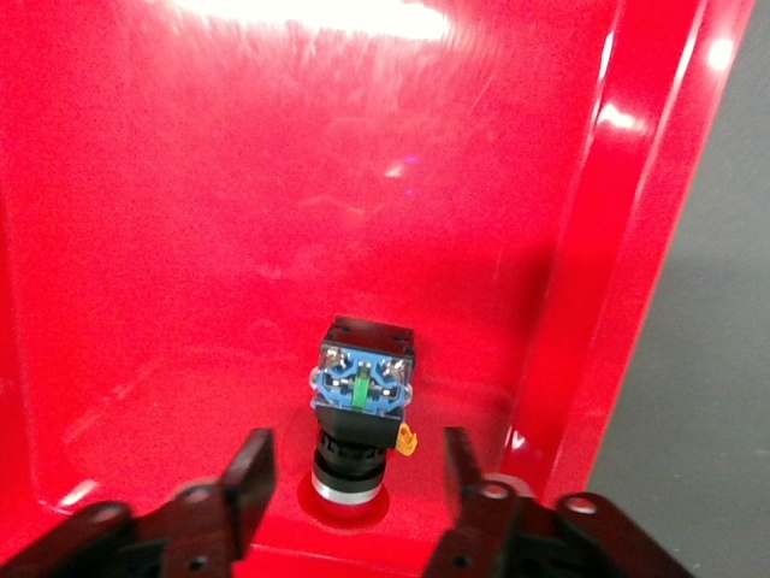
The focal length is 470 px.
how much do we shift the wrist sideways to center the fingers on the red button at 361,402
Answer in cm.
0.1 cm right
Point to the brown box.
Brown box not visible
